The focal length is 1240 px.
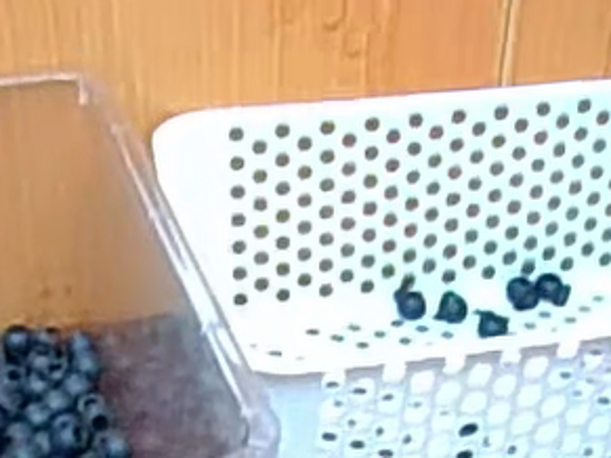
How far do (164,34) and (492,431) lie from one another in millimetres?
239

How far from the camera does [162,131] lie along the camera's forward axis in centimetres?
59.7

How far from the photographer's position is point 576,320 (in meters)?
0.652

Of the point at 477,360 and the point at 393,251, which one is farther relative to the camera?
the point at 393,251

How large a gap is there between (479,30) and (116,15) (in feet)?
0.574

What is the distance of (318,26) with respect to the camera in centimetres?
59.4

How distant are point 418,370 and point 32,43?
242 millimetres

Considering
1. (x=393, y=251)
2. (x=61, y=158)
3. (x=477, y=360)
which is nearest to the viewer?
(x=477, y=360)

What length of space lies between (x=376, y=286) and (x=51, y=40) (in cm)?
21.0

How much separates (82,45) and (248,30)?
3.02 inches

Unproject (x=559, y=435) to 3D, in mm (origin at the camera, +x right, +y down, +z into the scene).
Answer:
(102, 83, 494)

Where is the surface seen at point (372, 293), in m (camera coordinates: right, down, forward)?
(0.035, 0.034, 0.656)

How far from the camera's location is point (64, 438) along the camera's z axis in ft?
1.704

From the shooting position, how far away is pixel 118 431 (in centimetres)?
52.2

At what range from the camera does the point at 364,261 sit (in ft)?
2.135

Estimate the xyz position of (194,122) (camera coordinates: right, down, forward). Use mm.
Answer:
(-53, -50, 600)

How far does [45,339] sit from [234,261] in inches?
4.07

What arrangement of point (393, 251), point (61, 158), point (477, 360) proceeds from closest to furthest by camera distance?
point (477, 360)
point (61, 158)
point (393, 251)

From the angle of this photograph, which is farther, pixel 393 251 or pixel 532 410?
pixel 393 251

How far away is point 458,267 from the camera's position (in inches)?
26.07

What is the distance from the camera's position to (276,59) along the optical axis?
59.9cm

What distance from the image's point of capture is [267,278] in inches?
25.27
